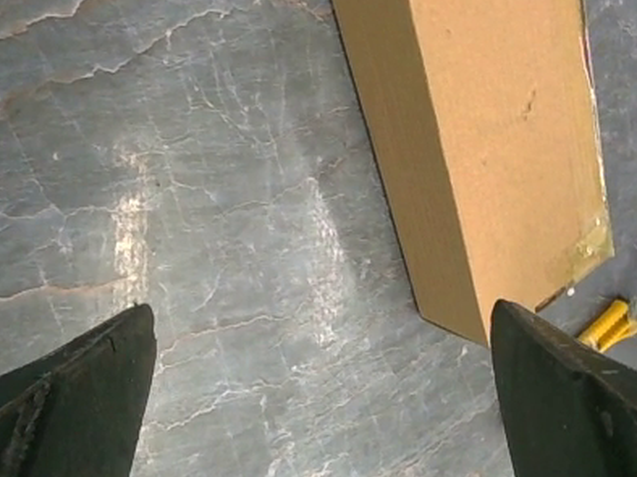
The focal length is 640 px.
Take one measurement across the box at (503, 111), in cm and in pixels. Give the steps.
True span ~ 10.3 cm
Edges: (374, 148), (592, 86)
Apparent span = sqrt((592 - 374)**2 + (148 - 86)**2) = 227 px
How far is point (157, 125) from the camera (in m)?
0.232
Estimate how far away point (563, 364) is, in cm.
10.4
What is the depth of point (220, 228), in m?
0.255
